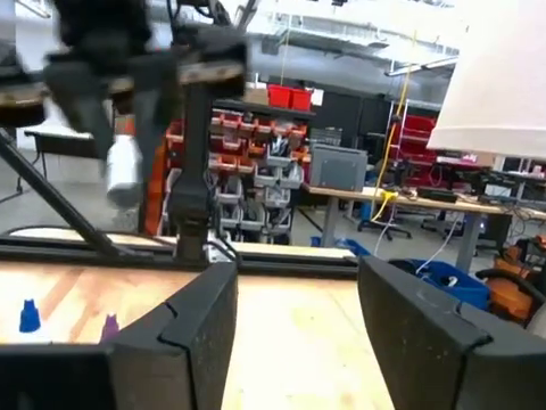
**Question:** fingertips to the lamp at (536,100), forward component along the tool axis only?
**Answer:** about 0.107 metres

**Question:** Where does the lamp at (536,100) sit, left or right, with respect to the gripper?
**Answer:** right

**Question:** in gripper frame, up/down to the lamp at (536,100)?
**Answer:** up 0.041 metres

